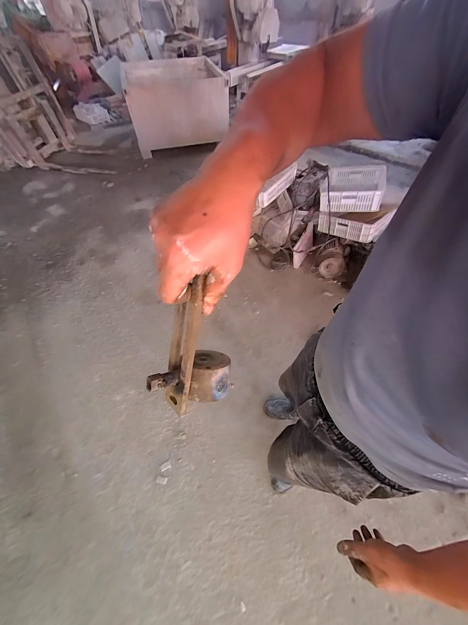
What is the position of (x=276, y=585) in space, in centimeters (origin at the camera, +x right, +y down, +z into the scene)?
(12.3, 79.4, 64.3)

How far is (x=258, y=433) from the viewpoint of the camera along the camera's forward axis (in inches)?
38.98

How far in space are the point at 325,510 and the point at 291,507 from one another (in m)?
0.115

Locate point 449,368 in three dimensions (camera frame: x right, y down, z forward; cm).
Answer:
(18.1, 4.7, 18.5)

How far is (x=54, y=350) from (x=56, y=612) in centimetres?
107.1

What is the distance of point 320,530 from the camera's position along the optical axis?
733 mm

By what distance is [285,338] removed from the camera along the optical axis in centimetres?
128.5

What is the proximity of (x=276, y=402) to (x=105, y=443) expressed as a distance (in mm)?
794

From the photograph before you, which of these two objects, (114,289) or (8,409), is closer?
(8,409)

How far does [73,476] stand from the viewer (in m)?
0.886

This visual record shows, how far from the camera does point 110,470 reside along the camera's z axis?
3.001ft

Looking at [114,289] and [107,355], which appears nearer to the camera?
[107,355]

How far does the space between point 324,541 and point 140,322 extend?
132.1 centimetres

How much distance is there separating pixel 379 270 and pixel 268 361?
40.18 inches

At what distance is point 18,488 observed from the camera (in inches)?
33.42

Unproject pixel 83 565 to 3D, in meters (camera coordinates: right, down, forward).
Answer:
(-0.488, 0.817, 0.713)

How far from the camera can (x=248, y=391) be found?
1125mm

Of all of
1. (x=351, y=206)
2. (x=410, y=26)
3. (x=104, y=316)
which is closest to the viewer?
(x=410, y=26)

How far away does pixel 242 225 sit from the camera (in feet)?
0.615

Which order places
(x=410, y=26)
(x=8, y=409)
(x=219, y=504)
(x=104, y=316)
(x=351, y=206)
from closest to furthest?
1. (x=410, y=26)
2. (x=219, y=504)
3. (x=8, y=409)
4. (x=351, y=206)
5. (x=104, y=316)

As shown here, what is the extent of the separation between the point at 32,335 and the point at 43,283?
1.423 ft

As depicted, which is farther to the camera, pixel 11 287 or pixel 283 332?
pixel 11 287

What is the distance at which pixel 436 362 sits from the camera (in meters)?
0.194
